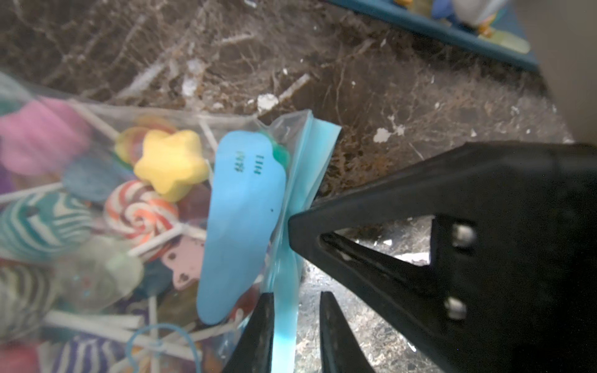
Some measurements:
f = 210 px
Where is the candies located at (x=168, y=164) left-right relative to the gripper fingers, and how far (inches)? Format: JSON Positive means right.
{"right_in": -1.8}

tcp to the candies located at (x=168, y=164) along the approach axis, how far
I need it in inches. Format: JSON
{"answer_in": 0.4}

